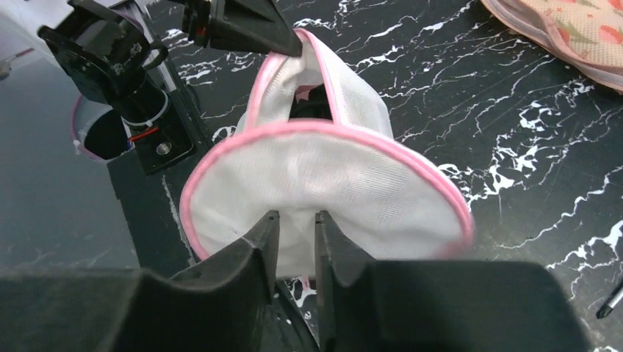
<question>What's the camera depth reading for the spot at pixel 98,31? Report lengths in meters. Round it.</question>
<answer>The spot at pixel 98,31 sits 0.32 m from the camera.</answer>
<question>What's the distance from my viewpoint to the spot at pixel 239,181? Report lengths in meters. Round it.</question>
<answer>Measured from the camera, the spot at pixel 239,181 is 0.18 m away.</answer>
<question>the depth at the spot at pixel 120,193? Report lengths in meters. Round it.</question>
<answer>The spot at pixel 120,193 has a depth from the camera of 0.39 m.</answer>
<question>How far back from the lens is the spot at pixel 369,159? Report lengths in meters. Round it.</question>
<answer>The distance between the lens and the spot at pixel 369,159 is 0.16 m.</answer>
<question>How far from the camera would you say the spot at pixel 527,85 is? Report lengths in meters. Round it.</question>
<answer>Measured from the camera, the spot at pixel 527,85 is 0.37 m away.</answer>
